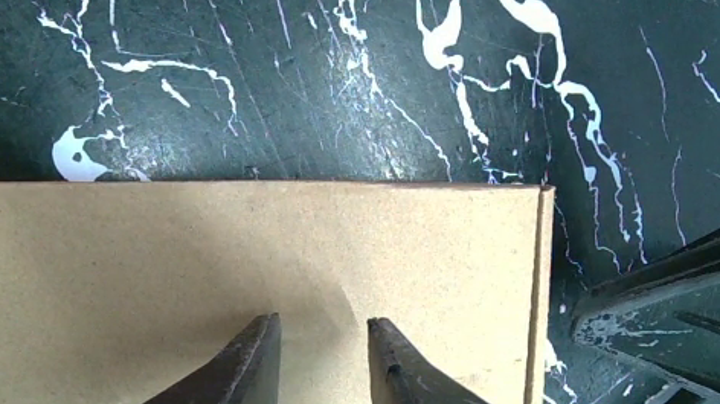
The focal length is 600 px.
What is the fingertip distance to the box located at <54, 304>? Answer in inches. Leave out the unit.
2.4
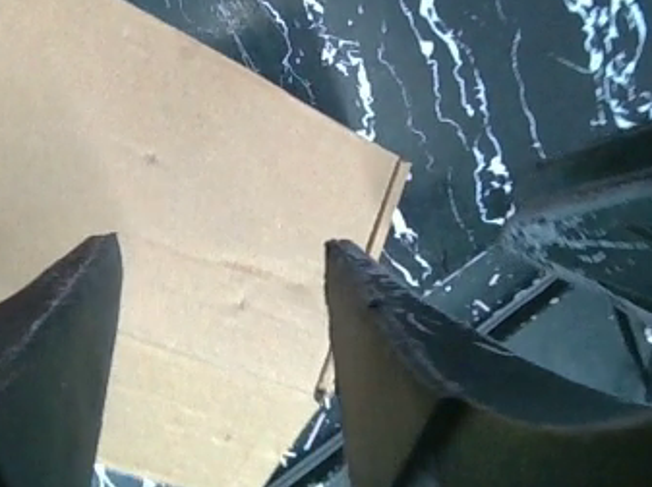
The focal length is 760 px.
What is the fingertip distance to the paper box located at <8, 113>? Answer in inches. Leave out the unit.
3.8
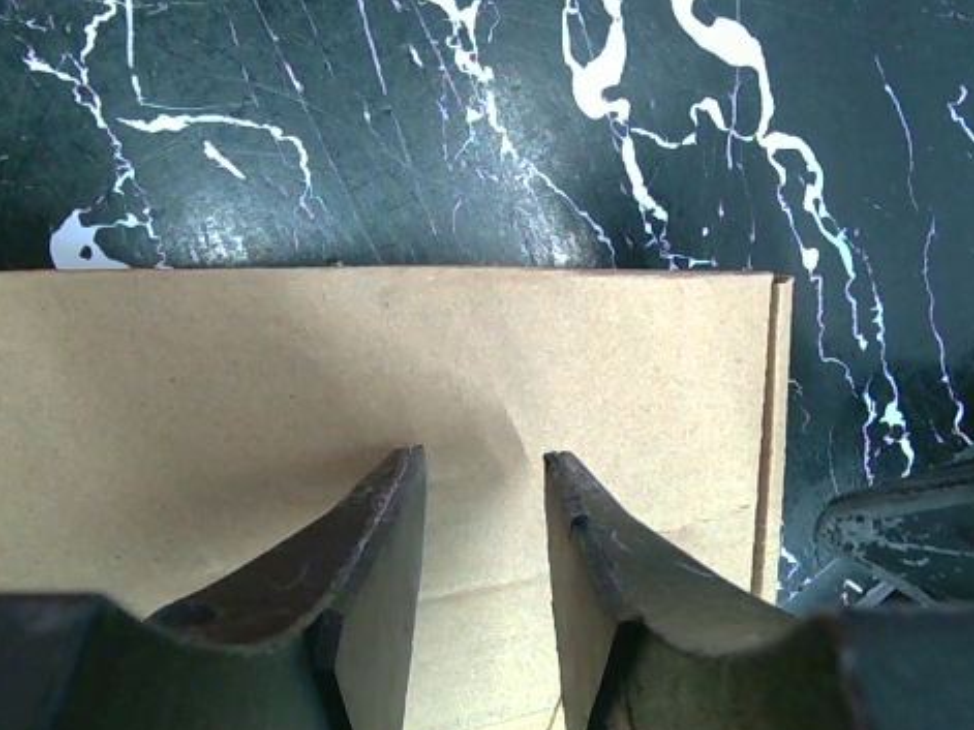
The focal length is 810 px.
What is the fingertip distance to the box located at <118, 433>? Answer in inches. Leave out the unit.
2.4
